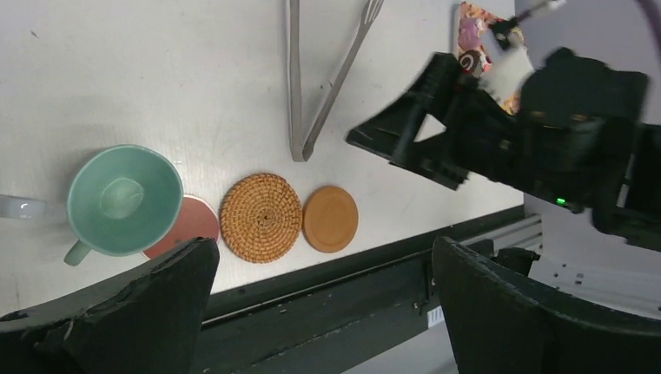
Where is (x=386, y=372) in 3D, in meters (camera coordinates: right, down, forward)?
(0.089, 0.295, 0.588)

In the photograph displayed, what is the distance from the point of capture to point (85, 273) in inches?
13.79

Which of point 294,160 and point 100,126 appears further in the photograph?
point 294,160

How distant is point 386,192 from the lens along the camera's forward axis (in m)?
0.58

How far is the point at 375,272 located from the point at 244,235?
0.23 m

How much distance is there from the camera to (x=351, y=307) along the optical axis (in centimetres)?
54.4

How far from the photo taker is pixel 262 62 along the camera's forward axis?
0.46m

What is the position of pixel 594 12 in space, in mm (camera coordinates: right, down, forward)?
(489, -323, 705)

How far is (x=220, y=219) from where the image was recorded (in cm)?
42.4

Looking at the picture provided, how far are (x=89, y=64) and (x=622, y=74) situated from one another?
1.401 feet

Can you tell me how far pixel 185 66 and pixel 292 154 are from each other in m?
0.16

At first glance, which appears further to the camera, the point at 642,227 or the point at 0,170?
the point at 0,170

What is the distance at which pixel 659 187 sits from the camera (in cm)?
25.4

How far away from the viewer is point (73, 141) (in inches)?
13.53

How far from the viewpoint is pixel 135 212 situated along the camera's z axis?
36.5 cm

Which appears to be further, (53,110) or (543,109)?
(53,110)

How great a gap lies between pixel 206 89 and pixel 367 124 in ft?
0.61

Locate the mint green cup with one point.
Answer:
[123, 199]
